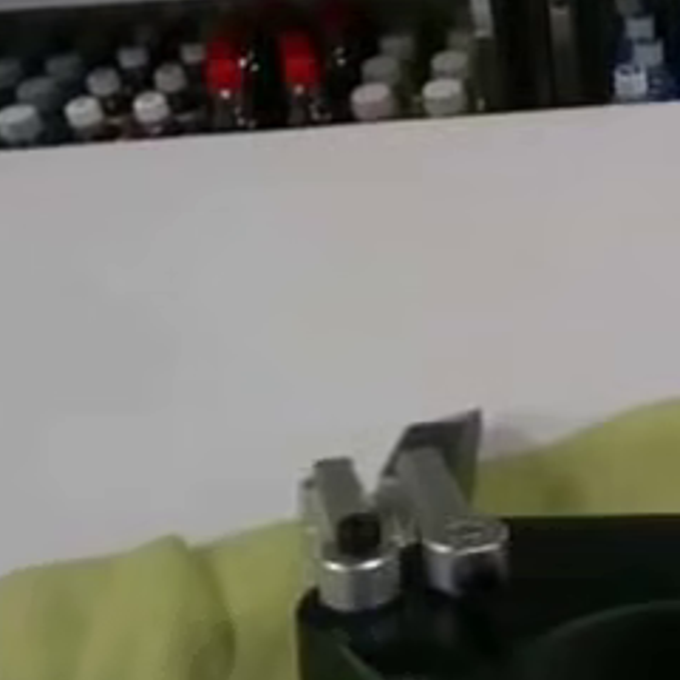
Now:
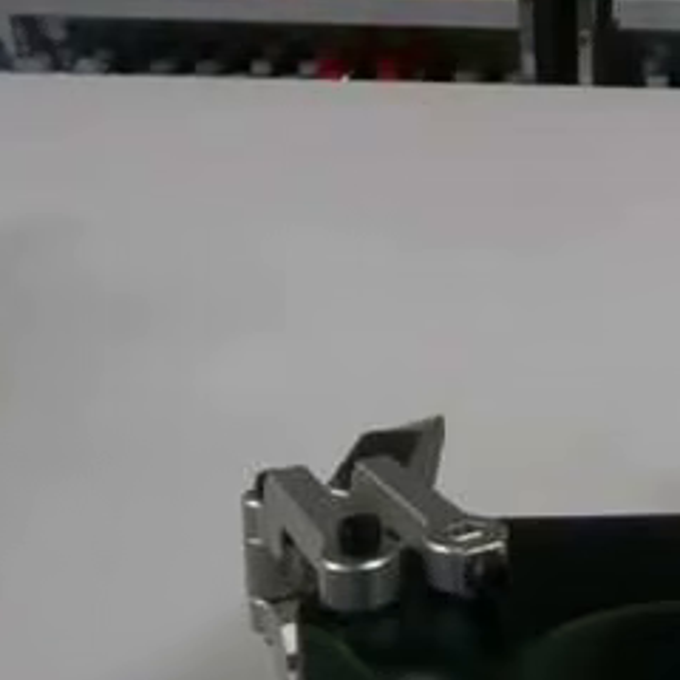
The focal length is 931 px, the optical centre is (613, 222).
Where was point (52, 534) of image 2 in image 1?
out of view
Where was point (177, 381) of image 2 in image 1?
out of view
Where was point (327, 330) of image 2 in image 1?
out of view
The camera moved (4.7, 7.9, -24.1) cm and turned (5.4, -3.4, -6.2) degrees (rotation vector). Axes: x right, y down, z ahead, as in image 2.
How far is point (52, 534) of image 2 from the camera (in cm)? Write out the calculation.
Match in image 1: out of view, so can't triangulate
Depth by eye ~ 27.4 cm
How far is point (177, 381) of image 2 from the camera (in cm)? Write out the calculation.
Match in image 1: out of view, so can't triangulate
Depth by eye ~ 33.8 cm
